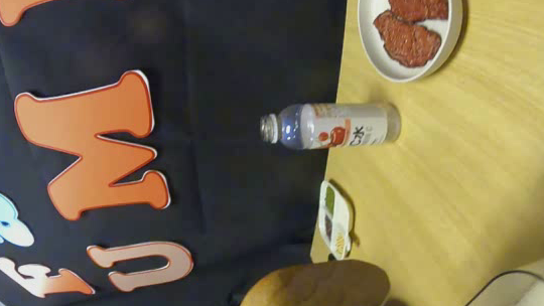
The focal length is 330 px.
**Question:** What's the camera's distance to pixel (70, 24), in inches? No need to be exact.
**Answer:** 19 in

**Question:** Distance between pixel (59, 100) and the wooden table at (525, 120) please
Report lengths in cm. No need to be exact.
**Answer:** 75 cm

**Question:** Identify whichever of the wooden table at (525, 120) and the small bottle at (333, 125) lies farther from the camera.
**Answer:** the small bottle

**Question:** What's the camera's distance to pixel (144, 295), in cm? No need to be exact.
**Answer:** 93 cm

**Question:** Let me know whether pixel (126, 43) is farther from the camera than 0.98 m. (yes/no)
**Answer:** no

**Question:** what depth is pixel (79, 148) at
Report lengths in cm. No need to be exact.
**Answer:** 63 cm

